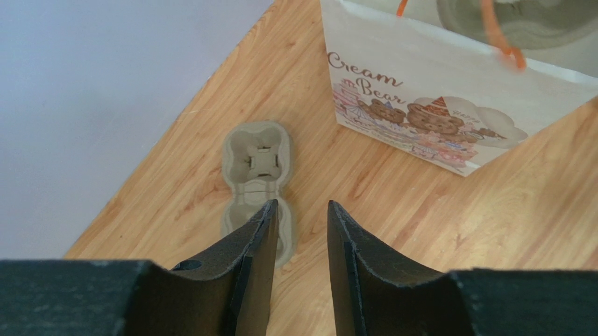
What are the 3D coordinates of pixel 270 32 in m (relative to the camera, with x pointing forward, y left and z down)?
(0.560, 0.060, -0.256)

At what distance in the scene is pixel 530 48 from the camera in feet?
0.627

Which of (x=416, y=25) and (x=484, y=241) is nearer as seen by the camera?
(x=416, y=25)

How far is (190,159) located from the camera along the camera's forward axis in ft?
1.772

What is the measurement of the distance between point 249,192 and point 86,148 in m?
0.259

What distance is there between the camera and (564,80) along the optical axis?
0.616 ft

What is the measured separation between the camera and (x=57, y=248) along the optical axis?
52.6cm

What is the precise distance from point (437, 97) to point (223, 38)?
412 millimetres

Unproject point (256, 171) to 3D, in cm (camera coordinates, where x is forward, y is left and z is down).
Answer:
(48.6, 7.5, 0.0)

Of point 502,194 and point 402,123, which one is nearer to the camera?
point 402,123

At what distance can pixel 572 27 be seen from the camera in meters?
0.187

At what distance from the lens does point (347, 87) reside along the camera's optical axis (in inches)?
12.62

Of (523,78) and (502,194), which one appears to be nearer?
(523,78)

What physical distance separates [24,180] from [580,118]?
78.4cm

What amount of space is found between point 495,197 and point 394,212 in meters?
0.144

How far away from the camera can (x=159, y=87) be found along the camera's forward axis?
19.32 inches

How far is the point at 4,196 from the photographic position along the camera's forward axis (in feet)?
1.322
